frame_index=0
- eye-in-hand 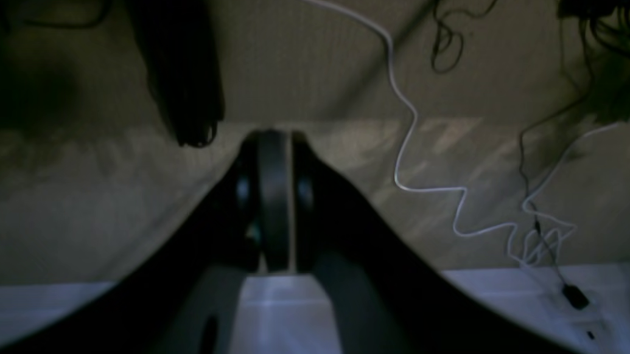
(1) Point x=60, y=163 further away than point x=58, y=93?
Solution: Yes.
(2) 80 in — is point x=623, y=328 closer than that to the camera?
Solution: Yes.
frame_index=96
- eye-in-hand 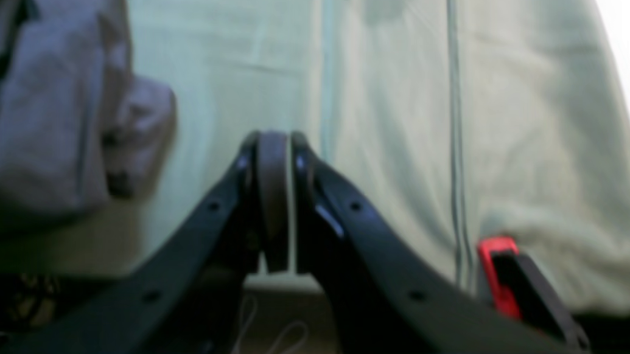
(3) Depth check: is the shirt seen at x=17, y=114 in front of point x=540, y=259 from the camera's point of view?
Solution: Yes.
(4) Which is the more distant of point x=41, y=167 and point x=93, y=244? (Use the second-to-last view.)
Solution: point x=93, y=244
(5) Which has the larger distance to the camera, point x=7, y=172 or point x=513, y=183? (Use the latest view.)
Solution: Point x=513, y=183, I'd say.
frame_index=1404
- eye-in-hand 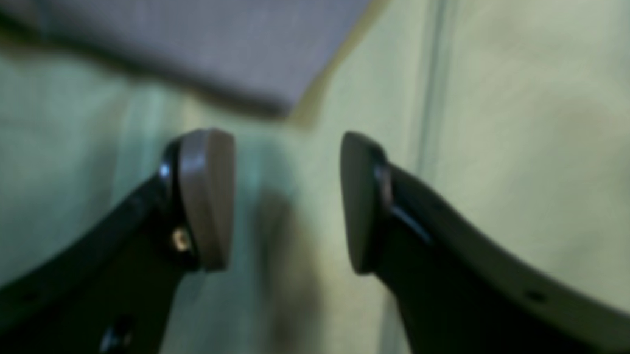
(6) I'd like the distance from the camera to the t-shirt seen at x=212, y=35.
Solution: The t-shirt seen at x=212, y=35 sits about 5.7 in away.
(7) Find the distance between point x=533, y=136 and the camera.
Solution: Depth: 6.8 in.
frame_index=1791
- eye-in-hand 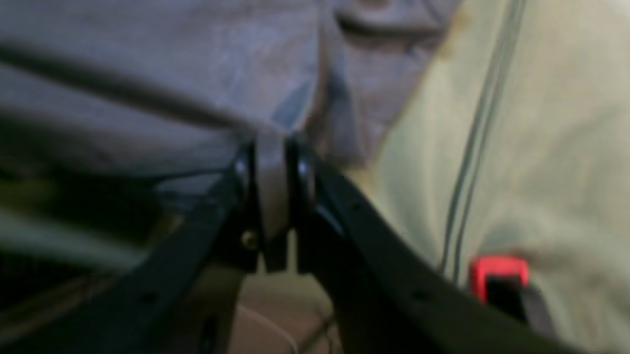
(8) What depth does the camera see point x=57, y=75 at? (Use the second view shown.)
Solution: About 7.9 in from the camera.
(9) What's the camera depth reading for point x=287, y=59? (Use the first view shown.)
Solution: Depth: 27.2 in.
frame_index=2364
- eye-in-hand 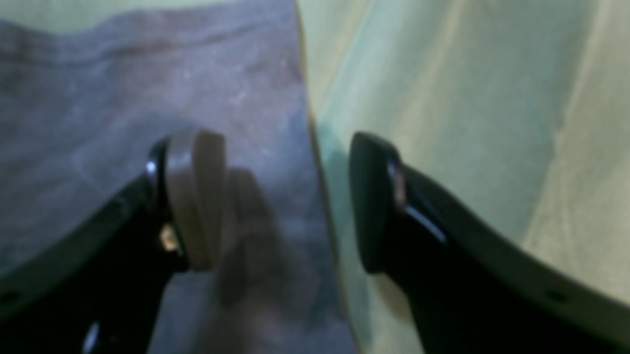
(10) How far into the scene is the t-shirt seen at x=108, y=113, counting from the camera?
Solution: Depth: 5.2 in.
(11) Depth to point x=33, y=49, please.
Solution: Approximately 5.3 in.
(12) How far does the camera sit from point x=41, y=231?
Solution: Roughly 4.8 in from the viewpoint.
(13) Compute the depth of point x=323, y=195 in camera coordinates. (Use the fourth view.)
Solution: I'd say 3.5 in.
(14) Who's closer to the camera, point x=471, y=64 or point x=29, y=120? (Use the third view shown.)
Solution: It looks like point x=29, y=120 is nearer.
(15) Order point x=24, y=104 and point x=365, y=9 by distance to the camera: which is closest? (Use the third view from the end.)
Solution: I'd say point x=24, y=104.
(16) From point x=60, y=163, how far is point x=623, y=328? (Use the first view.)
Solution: Looks like 74.5 in.
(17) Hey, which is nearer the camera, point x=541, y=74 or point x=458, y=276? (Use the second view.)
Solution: Should be point x=458, y=276.
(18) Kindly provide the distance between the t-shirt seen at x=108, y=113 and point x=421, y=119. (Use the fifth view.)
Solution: About 4.9 in.
